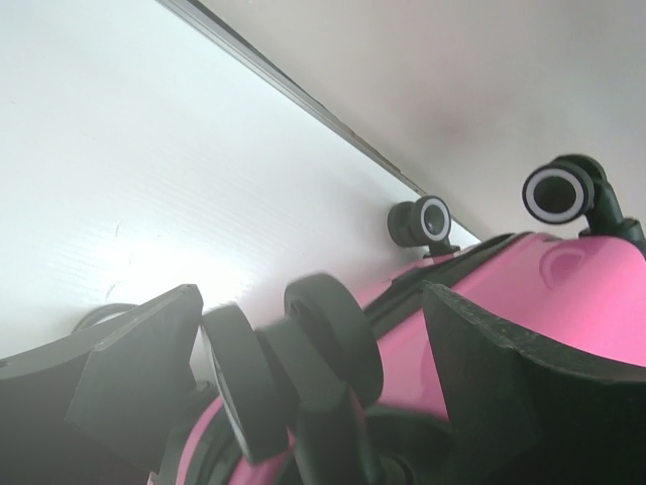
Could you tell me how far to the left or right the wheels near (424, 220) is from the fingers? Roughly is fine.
11 cm right.
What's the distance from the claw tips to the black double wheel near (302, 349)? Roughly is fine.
3 cm.
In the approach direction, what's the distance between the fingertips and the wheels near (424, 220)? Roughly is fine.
20 cm.
